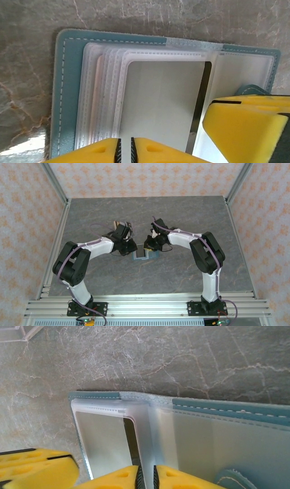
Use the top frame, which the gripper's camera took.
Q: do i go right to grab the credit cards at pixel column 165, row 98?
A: Yep
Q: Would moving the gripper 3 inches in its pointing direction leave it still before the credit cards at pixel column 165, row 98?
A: Nope
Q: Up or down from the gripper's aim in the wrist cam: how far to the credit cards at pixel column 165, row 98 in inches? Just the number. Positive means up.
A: +0.1
